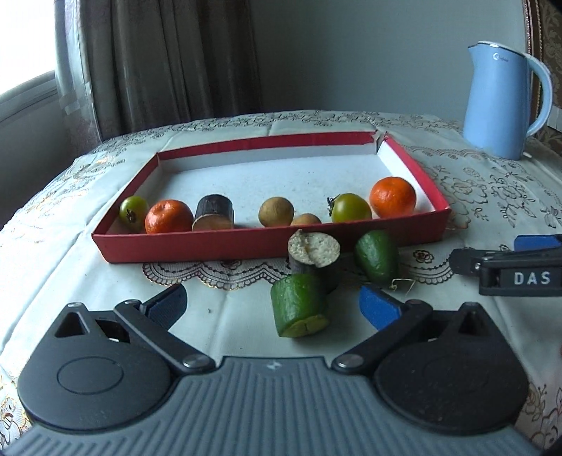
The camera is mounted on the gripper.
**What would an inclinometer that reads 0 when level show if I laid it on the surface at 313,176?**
2°.

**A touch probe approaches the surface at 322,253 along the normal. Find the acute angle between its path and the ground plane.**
89°.

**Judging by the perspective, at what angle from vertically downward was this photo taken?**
51°.

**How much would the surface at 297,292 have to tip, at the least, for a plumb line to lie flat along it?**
80°.

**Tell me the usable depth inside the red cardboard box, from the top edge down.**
3.2 cm.

